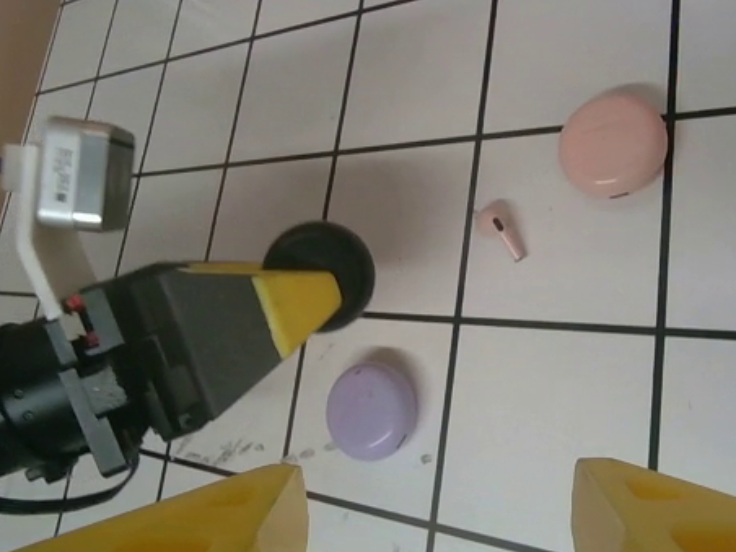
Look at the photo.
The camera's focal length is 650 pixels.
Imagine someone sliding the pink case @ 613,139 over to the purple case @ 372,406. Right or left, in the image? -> left
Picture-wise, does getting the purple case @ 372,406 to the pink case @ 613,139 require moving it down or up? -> up
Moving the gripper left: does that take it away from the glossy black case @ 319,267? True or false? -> false
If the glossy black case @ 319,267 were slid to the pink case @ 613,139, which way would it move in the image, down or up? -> up
